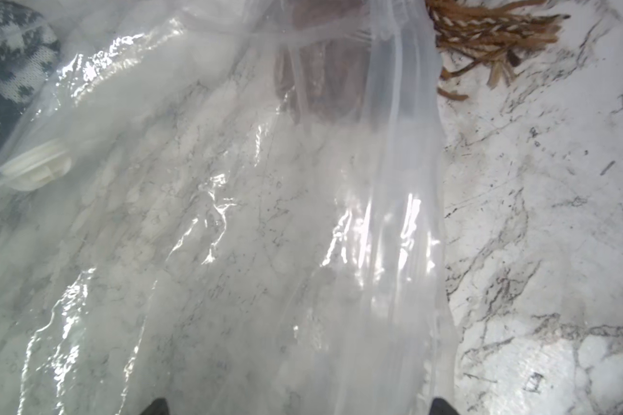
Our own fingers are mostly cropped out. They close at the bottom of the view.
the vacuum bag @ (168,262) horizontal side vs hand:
left
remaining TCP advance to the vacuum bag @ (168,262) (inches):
4.6
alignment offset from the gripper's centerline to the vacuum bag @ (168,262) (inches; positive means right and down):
-3.1, 1.0
